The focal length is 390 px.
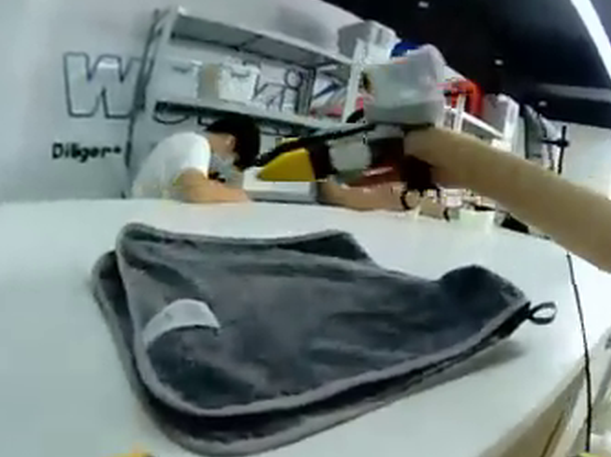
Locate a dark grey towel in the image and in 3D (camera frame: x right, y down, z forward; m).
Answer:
(292, 331), at (-0.011, 0.075, 0.279)

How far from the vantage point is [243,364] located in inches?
8.37

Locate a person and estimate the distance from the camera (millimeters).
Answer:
[195, 160], 1379 millimeters

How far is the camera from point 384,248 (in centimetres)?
77.7

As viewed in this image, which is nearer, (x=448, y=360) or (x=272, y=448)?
(x=272, y=448)

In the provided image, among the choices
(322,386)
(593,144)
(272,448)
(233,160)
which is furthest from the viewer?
(593,144)

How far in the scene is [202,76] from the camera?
2.520 metres

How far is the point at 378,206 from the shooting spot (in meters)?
1.823

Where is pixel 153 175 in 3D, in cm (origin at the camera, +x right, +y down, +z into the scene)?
(-60.6, -22.2, 144.3)

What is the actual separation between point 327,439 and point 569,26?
497.3 centimetres

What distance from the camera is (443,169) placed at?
354mm

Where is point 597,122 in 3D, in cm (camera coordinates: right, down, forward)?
(490.1, -210.8, 517.3)

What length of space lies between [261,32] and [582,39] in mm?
3804

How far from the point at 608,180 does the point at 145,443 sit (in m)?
7.154

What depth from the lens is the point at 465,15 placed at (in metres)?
3.782

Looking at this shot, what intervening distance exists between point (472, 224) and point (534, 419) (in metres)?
1.681

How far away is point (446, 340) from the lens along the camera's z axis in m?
0.281

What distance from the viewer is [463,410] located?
0.698ft
